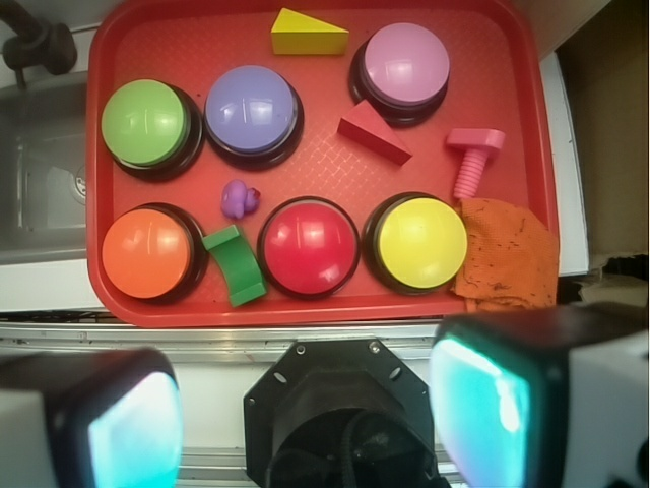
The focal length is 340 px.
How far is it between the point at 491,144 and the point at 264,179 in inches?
8.17

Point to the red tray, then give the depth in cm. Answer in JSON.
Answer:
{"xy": [305, 310], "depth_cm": 30.0}

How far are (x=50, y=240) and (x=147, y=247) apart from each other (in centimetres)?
13.5

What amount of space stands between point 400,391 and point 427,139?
23.2 centimetres

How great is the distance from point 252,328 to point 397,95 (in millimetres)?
242

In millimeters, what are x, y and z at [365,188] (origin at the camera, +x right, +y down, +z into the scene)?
(53, -57, 315)

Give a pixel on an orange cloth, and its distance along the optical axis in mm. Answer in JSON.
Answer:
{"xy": [508, 254], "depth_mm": 292}

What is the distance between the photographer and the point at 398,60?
0.908 feet

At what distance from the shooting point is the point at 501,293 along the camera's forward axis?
0.291m

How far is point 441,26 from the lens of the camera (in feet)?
1.046

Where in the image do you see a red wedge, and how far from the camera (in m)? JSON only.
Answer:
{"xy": [373, 129], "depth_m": 0.296}

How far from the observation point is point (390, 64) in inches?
10.92

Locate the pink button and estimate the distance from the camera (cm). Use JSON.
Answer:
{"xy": [406, 63], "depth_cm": 27.7}

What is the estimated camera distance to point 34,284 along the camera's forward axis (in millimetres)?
320

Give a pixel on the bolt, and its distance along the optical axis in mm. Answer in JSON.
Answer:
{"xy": [473, 158], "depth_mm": 301}

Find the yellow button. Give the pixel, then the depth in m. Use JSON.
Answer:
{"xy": [418, 242], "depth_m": 0.279}

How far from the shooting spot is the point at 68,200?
0.325 m

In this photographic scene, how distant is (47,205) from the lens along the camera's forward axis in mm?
325

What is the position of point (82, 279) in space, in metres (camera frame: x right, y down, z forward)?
(-0.223, 0.030, 0.319)

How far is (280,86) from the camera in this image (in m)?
0.281
